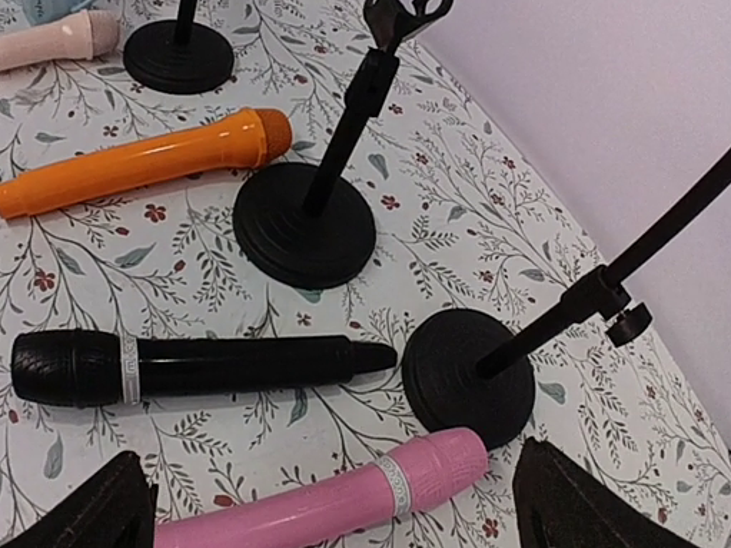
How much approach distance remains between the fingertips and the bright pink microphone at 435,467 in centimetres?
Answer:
around 10.6 centimetres
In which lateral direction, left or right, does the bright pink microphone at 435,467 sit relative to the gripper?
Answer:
right
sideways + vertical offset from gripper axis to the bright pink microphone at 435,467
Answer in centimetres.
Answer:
6.0 centimetres right; 14.1 centimetres down
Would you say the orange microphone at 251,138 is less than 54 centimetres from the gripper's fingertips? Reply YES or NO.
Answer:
YES
